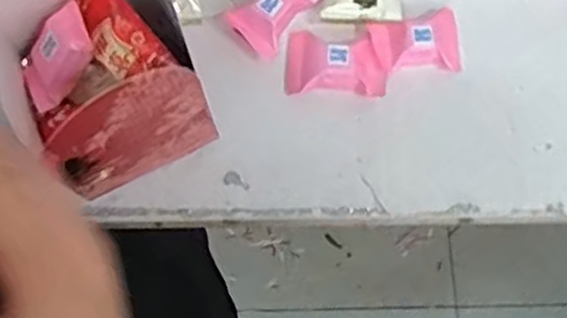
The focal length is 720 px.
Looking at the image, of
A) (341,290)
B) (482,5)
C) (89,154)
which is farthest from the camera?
(341,290)

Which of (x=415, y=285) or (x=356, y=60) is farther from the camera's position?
(x=415, y=285)

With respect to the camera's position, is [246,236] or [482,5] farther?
[246,236]

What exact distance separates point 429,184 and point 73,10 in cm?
20.2

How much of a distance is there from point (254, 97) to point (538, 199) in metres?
0.161

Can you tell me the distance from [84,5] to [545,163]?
0.832ft

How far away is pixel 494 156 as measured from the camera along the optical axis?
15.47 inches

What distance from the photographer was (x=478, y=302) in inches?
42.34

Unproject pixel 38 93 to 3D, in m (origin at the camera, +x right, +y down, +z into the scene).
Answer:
(-0.111, -0.029, 0.319)

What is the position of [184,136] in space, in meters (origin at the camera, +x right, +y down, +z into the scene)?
(-0.048, -0.011, 0.345)

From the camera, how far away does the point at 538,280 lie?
3.519 feet

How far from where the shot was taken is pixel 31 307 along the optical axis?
194 millimetres

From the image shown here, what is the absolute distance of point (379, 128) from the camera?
1.292ft

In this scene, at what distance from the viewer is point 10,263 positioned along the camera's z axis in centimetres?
18.7

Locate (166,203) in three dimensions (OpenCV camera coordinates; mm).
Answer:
(-61, 23, 375)

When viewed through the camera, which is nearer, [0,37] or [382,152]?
[0,37]

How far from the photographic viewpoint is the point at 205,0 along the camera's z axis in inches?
15.96

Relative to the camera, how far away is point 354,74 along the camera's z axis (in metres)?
0.388

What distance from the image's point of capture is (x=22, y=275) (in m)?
0.191

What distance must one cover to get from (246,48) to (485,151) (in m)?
0.142

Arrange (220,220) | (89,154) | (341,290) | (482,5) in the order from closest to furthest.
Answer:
(89,154), (220,220), (482,5), (341,290)

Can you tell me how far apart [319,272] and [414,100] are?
0.719m
